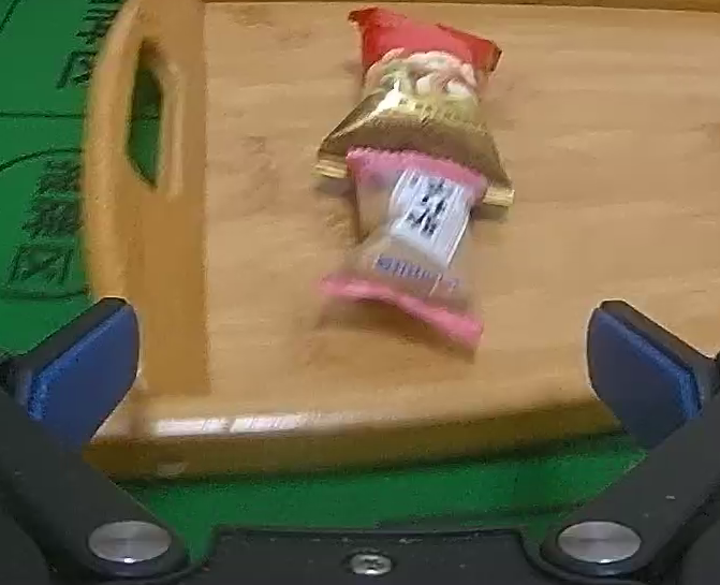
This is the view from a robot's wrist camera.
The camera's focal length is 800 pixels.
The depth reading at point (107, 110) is 9.2 in.
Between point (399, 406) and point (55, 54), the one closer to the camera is point (399, 406).
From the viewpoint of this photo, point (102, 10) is 14.3 in away.
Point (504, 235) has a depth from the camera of 10.3 in.
